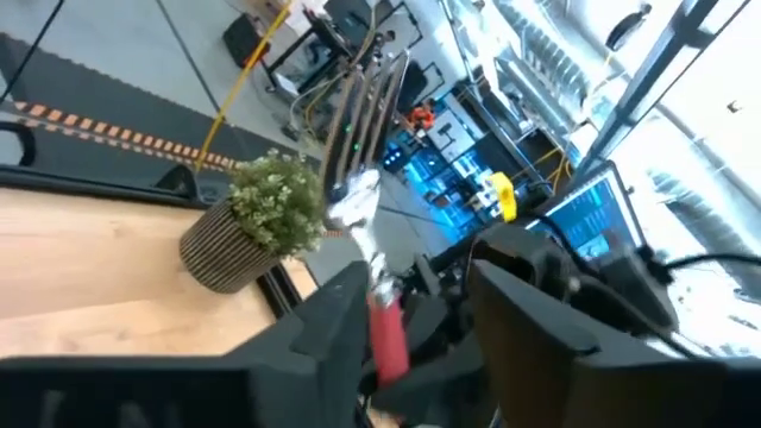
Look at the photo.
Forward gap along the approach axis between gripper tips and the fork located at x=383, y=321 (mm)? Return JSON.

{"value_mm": 37}

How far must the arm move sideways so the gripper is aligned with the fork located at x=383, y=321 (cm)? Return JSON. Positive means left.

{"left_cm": 1.0}

